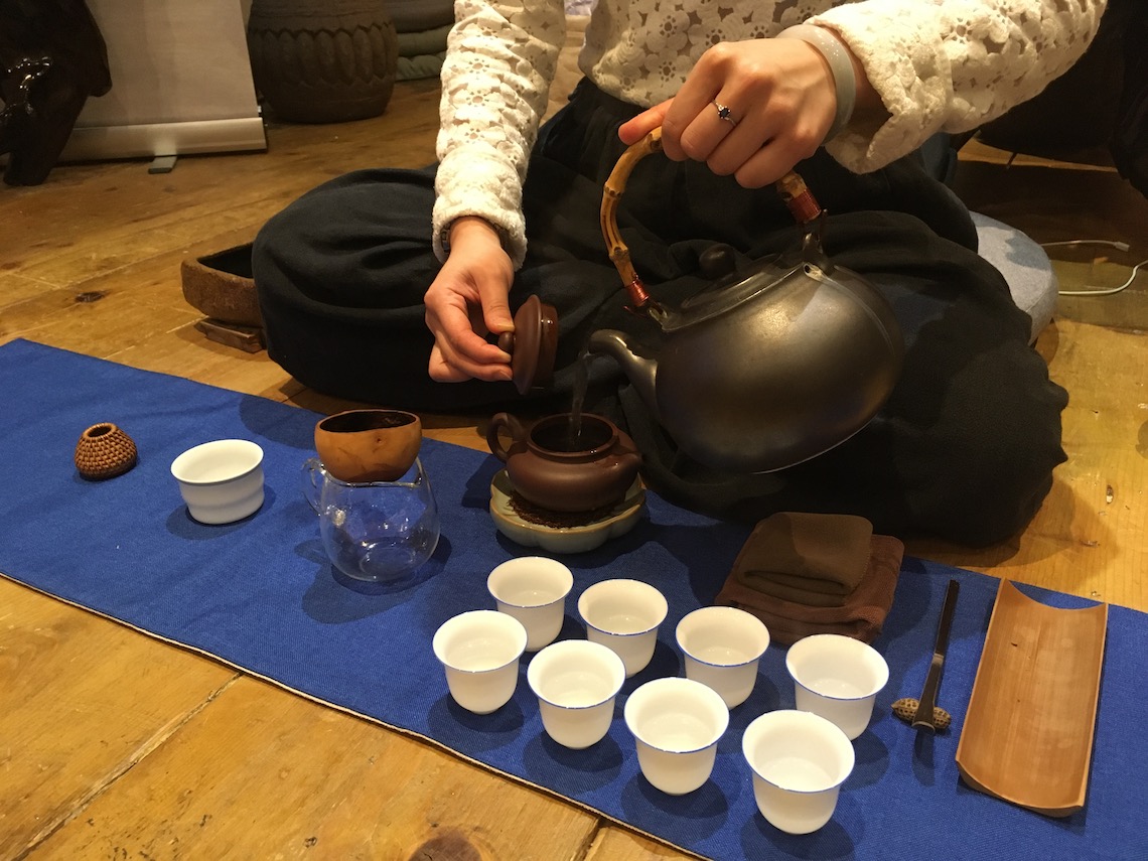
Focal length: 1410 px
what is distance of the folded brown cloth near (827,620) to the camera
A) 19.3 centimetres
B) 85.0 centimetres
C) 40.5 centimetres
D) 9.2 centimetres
B
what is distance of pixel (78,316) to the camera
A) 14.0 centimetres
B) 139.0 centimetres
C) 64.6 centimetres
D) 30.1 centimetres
B
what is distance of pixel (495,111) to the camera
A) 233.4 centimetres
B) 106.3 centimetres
B
